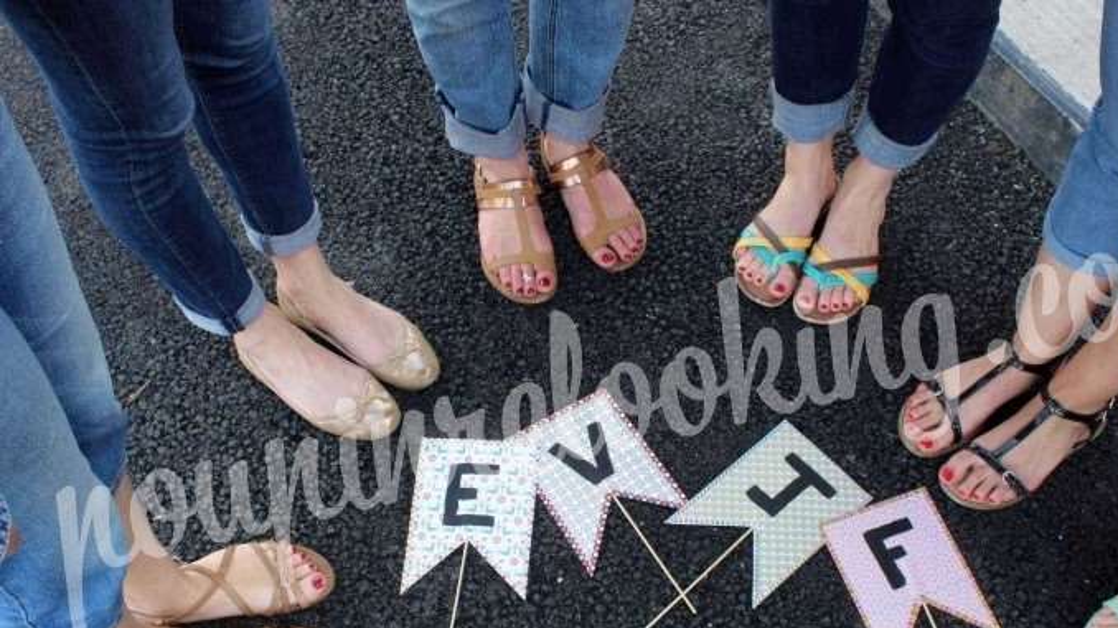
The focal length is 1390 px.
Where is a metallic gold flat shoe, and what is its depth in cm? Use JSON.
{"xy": [393, 368], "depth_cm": 165.4}
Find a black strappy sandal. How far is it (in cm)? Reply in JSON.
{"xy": [1018, 439], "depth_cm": 159.2}
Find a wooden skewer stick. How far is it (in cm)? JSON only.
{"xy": [452, 618], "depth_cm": 153.9}
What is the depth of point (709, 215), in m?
1.845
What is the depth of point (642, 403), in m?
1.689
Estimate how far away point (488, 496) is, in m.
1.602
